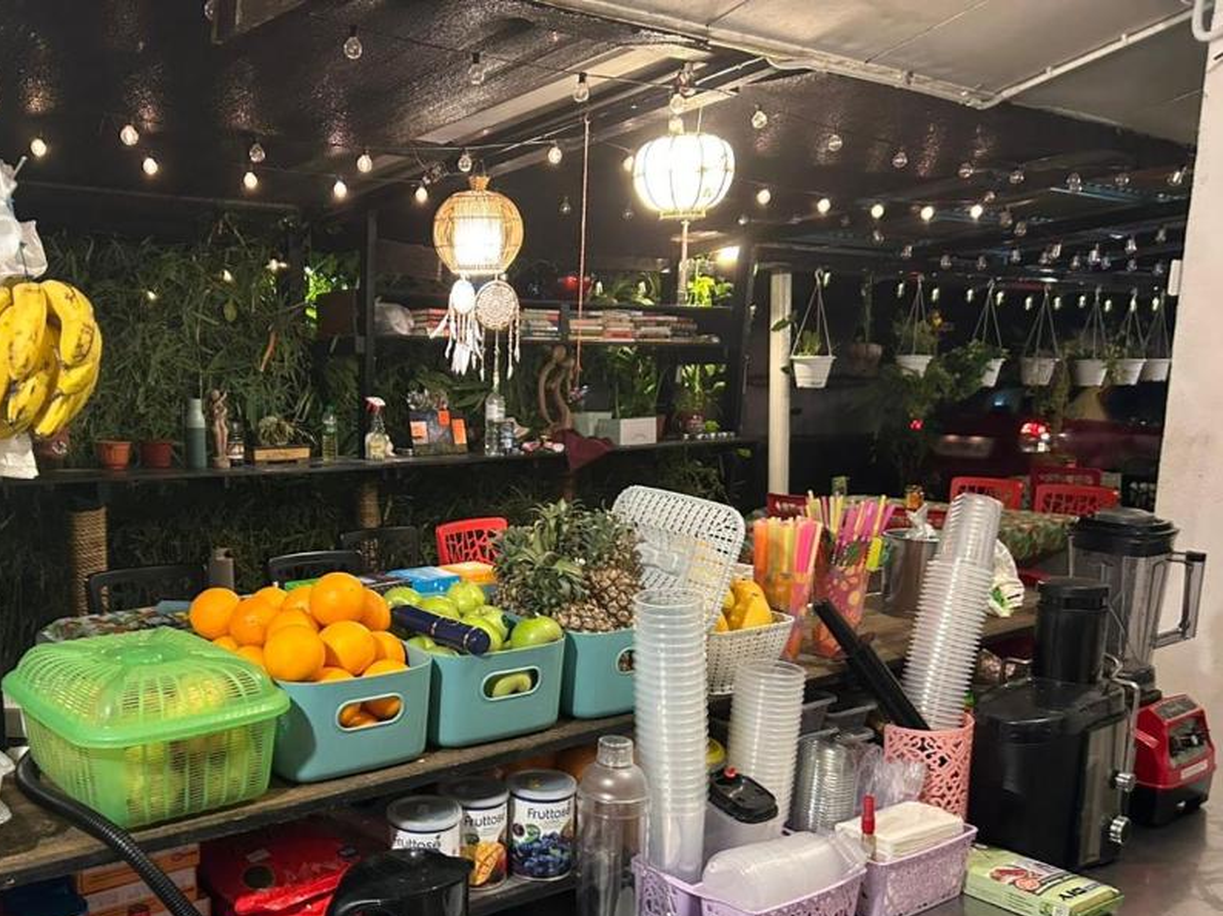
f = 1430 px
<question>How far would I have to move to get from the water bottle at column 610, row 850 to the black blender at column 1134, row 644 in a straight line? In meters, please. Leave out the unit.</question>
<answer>0.978</answer>
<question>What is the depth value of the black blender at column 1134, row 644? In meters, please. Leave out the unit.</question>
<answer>2.101</answer>
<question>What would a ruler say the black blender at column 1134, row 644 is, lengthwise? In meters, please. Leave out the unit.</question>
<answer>0.441</answer>
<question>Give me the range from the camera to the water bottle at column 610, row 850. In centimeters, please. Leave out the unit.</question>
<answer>162.6</answer>
